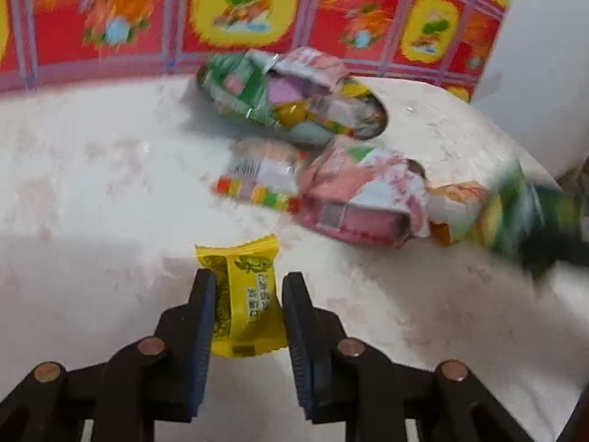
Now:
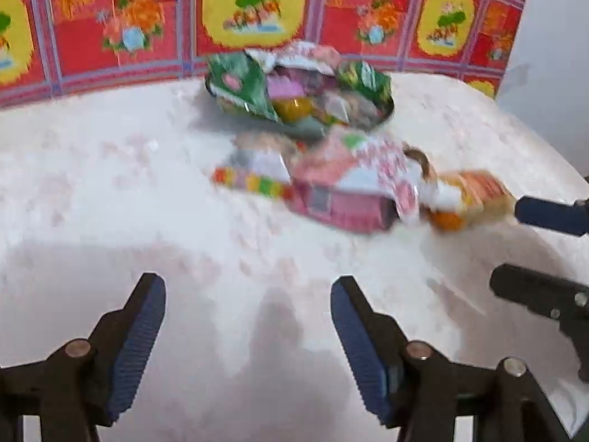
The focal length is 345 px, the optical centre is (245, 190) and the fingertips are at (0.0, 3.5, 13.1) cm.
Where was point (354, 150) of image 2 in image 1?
[361, 162]
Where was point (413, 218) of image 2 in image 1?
[423, 234]
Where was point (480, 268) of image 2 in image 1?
[478, 280]
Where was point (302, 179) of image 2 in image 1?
[313, 193]
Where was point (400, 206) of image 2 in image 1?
[412, 222]
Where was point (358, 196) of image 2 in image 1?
[371, 212]
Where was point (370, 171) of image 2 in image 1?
[383, 186]
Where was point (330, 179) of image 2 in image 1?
[345, 196]
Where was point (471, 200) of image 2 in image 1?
[470, 213]
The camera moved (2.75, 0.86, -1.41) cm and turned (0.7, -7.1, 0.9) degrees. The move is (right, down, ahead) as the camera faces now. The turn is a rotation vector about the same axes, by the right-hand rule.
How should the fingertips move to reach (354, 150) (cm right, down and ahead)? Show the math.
In image 1: (361, 162)
Lens distortion: small
Without the rotation = (361, 162) rotated by (-0.7, 7.1, -0.9) degrees = (410, 163)
Shift in x = 410 - 354 = 56 px
Pixels from centre = 410 - 245 = 165 px
Depth = (focal length × move right - pixels from centre × move ahead) / shift = (345 × 2.75 - 165 × (-1.41)) / 56 = (948.75 - (-232.65)) / 56 = 1181.4 / 56 = 21.1 cm
Right of the camera ≈ 6.9 cm
Down from the camera ≈ -2.6 cm
From the fingertips = (right, down, depth) - fingertips = (6.9, -2.6, 21.1) - (0.0, 3.5, 13.1) = (6.9, -6.1, 8.0) cm
Would closing now pinch that exact spot? no
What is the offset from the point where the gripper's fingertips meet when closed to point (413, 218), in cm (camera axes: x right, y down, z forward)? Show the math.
In image 1: (423, 234)
Lens distortion: significant, but it mostly cancels in the depth
Without the rotation = (423, 234) rotated by (-0.7, 7.1, -0.9) degrees = (482, 238)
Shift in x = 482 - 413 = 69 px
Pixels from centre = 482 - 245 = 237 px
Depth = (focal length × move right - pixels from centre × move ahead) / shift = (345 × 2.75 - 237 × (-1.41)) / 69 = (948.75 - (-334.17)) / 69 = 1282.92 / 69 = 18.6 cm
Right of the camera ≈ 9.9 cm
Down from the camera ≈ 1.6 cm
From the fingertips = (right, down, depth) - fingertips = (9.9, 1.6, 18.6) - (0.0, 3.5, 13.1) = (9.9, -1.9, 5.5) cm
Would closing now pinch that exact spot? no
